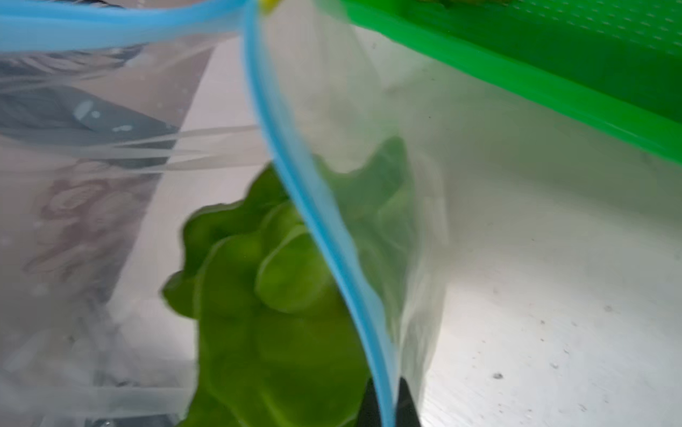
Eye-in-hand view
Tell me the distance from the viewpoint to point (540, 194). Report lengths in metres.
0.251 metres
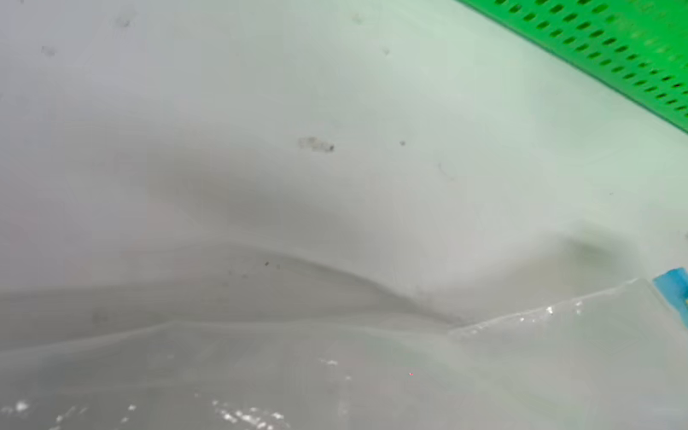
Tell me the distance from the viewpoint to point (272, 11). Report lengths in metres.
0.203 metres
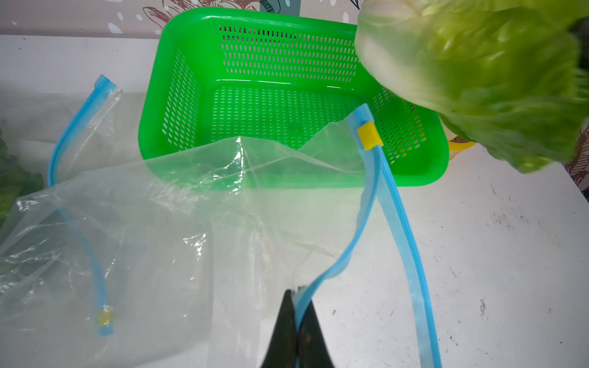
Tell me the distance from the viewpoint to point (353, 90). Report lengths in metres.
0.417 metres
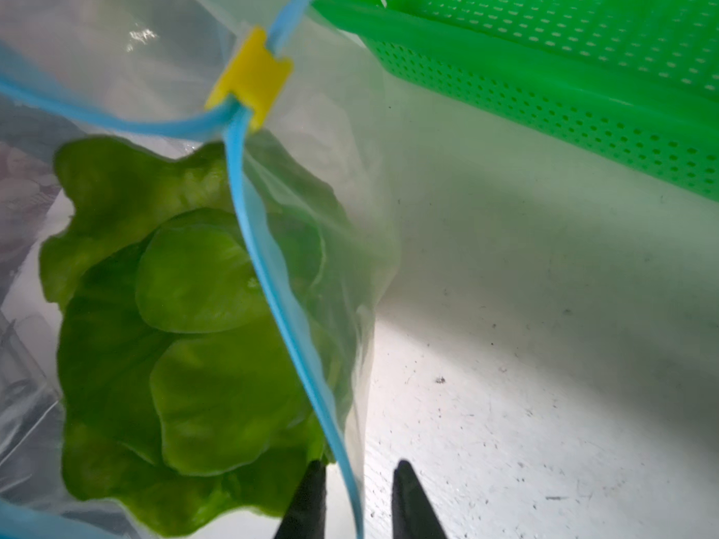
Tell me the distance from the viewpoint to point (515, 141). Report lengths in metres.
0.242 metres
